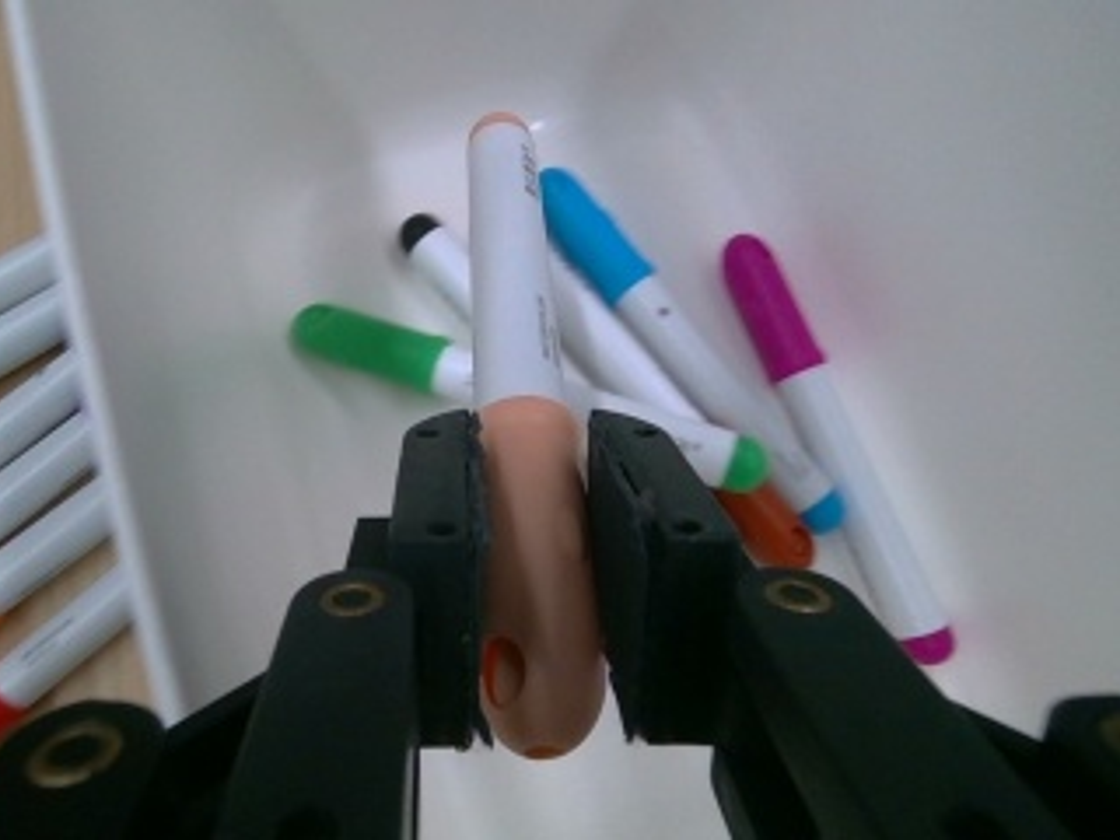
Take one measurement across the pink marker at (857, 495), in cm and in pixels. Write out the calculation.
True span ≈ 13.3 cm
Edge pixels: (736, 238), (935, 662)
Span in the image = √((935 - 736)² + (662 - 238)²) = 468 px
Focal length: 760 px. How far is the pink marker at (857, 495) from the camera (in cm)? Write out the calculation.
Depth = focal length × true span / span in the image = 760 × 13.3 / 468 = 21.6 cm
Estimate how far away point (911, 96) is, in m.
0.18
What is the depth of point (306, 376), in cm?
22.2
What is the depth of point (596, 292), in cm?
22.7
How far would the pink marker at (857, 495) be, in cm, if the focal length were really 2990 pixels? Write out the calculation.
Depth = focal length × true span / span in the image = 2990 × 13.3 / 468 = 85.0 cm
